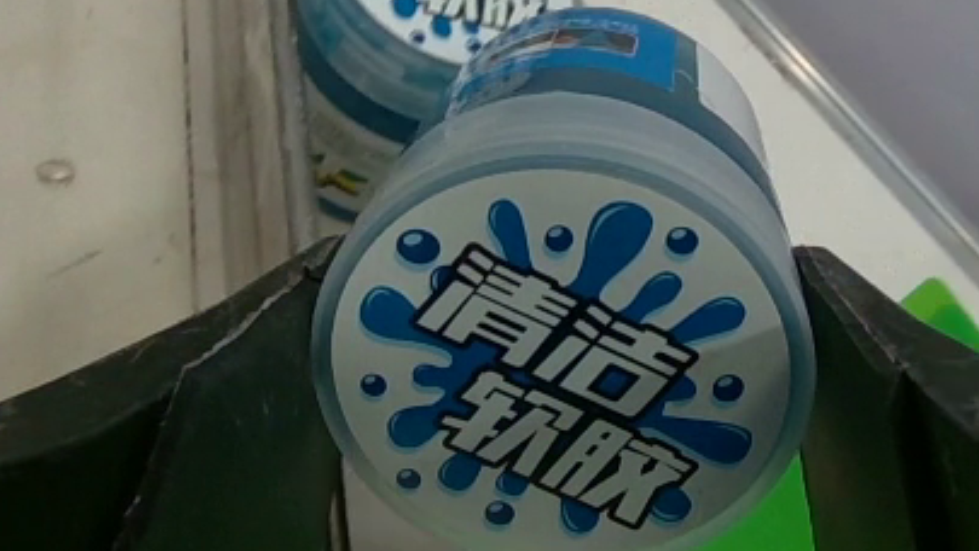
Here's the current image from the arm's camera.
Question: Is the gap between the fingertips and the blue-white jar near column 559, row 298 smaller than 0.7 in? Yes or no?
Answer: no

